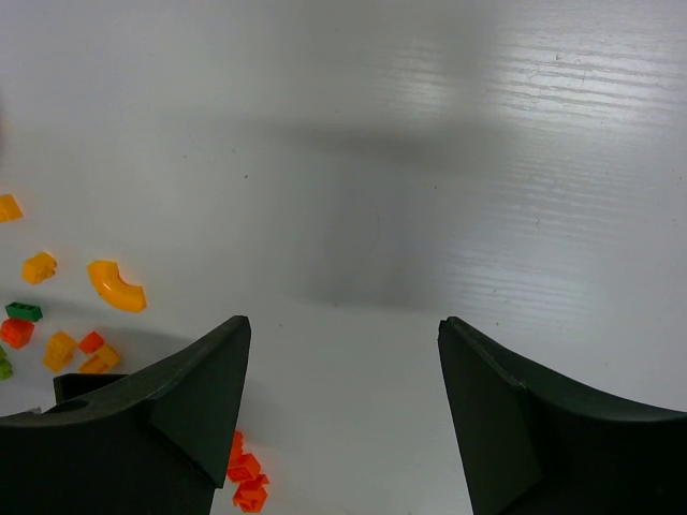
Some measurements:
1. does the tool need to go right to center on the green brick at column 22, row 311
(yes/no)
no
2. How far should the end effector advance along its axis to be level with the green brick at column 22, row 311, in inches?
approximately 3.8 in
